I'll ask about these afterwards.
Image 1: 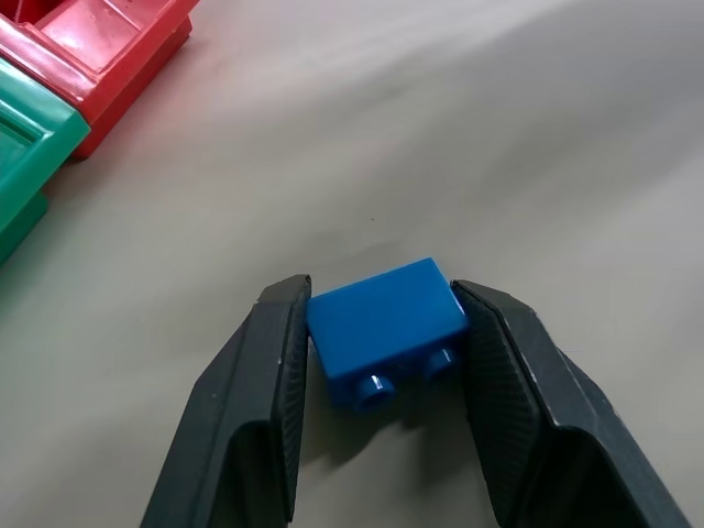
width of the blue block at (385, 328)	31 mm.
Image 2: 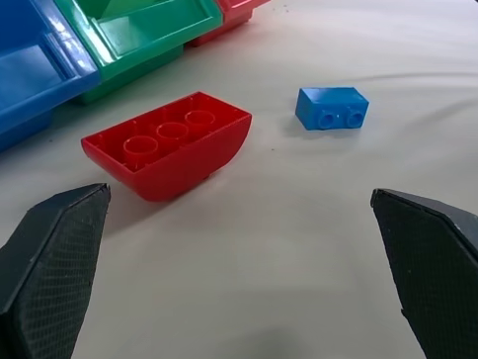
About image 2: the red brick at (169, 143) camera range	154 mm.
